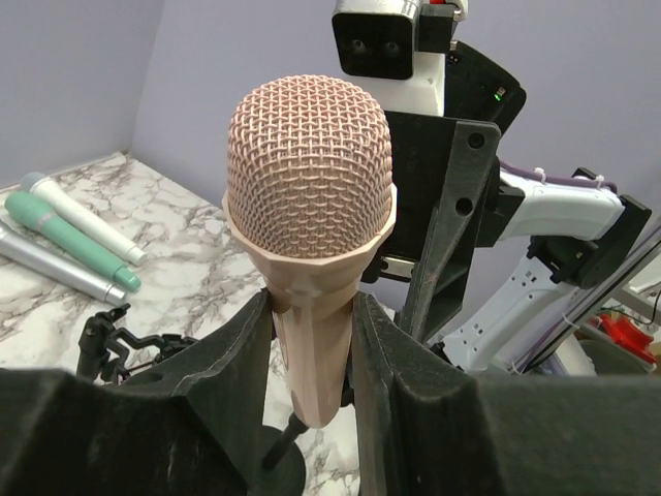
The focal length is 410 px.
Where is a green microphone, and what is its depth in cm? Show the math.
Pixel: (26, 207)
Endpoints: (7, 197), (138, 279)
Size in pixels = √((138 - 7)² + (279 - 197)²) = 155 px
Real size ≈ 23.1 cm
Distance from the camera = focal length · real size / size in pixels = 410 · 23.1 / 155 = 61.1 cm
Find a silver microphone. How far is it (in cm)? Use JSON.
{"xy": [19, 248], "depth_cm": 54.7}
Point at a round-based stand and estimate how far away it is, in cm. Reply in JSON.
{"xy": [292, 470], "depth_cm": 50.4}
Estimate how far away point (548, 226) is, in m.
0.410
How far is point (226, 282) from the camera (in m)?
0.734
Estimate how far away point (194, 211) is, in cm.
86.0
